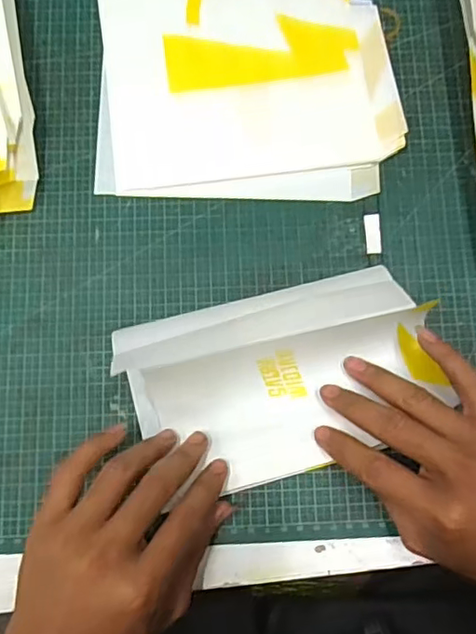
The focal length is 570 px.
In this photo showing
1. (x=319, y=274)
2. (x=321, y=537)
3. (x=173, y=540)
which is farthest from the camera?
(x=319, y=274)

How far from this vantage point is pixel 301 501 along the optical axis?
343 mm

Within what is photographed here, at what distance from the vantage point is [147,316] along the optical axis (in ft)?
1.211

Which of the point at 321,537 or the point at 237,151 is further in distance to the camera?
the point at 237,151

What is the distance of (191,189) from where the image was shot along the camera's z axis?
0.390 m

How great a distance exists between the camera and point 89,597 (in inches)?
10.72

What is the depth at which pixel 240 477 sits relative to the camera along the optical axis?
1.114 feet

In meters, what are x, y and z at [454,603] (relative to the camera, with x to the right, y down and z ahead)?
(0.175, 0.232, 0.452)

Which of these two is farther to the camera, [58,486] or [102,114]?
[102,114]

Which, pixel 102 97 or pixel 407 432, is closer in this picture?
pixel 407 432

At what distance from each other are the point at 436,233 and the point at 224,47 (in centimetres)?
19.8

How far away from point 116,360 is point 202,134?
175mm

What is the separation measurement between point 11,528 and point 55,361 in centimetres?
10.2

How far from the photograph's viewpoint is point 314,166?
394 millimetres

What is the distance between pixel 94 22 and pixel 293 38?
144 millimetres

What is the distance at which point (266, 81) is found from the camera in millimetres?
405

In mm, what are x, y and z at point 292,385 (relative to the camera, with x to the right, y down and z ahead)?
(34, 43, 356)

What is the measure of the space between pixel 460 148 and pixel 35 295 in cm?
30.4

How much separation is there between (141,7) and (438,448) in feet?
1.183

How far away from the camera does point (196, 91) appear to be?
403 millimetres

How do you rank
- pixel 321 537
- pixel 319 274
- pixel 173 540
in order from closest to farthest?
1. pixel 173 540
2. pixel 321 537
3. pixel 319 274

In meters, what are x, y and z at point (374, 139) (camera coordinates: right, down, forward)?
(0.093, -0.121, 0.387)

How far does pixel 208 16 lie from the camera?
1.351ft
